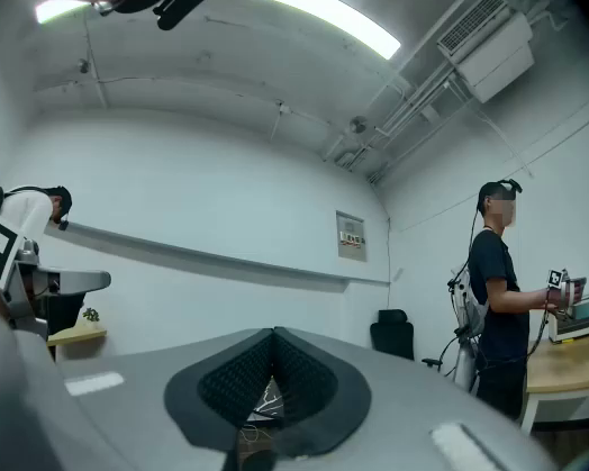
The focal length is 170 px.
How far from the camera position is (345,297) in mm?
1717

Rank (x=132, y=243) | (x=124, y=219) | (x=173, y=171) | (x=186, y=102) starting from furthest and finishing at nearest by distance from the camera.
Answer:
1. (x=186, y=102)
2. (x=173, y=171)
3. (x=132, y=243)
4. (x=124, y=219)

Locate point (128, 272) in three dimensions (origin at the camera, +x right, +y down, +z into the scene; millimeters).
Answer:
(-1307, 286, 952)

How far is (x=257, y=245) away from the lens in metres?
1.362

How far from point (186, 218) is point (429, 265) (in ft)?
7.899

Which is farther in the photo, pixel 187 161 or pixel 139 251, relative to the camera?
pixel 187 161

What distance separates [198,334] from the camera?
104.7 centimetres

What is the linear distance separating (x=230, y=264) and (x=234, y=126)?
1635 mm

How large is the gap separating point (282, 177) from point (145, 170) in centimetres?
135.4

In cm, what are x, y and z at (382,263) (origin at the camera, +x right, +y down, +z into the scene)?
(107.9, 33.1, 196.0)

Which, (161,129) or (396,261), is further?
(396,261)

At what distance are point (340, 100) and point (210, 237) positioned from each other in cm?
202.8

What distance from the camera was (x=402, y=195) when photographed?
2091mm

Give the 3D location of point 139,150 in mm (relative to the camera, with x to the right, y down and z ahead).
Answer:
(-1481, -874, 1163)

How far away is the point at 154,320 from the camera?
3.054 ft

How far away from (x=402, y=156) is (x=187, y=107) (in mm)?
2796

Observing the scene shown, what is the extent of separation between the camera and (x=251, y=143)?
1766 mm

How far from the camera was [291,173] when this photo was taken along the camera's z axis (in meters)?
1.836

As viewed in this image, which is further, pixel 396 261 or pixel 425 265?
pixel 396 261

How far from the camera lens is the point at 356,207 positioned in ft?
6.912

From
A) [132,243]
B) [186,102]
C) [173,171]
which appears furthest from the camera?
[186,102]

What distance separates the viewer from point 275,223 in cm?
151.3

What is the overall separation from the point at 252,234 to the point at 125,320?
125.8cm
